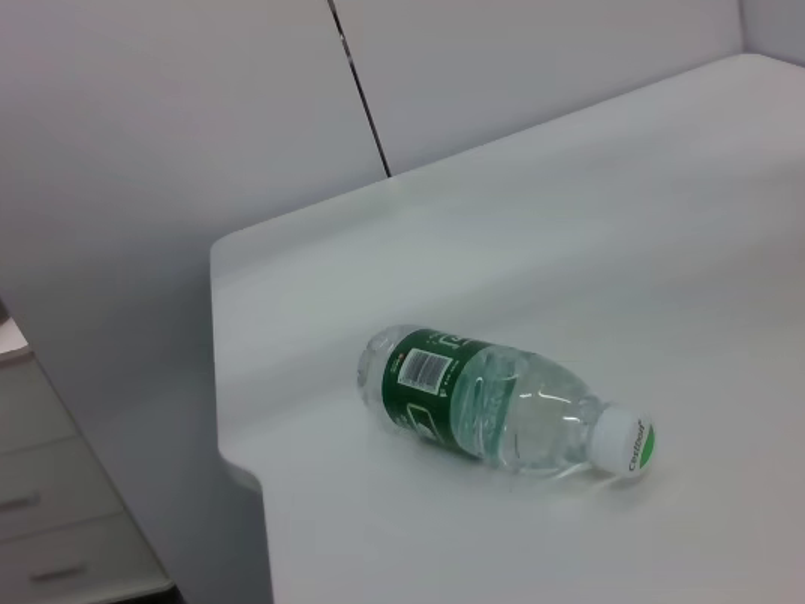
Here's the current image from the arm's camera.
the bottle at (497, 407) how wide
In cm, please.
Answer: Approx. 6.2 cm
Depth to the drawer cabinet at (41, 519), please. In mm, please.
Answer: Approx. 1475 mm
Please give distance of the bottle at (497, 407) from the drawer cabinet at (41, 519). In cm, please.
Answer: Approx. 126.4 cm
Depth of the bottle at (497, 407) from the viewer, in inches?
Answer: Approx. 17.9 in
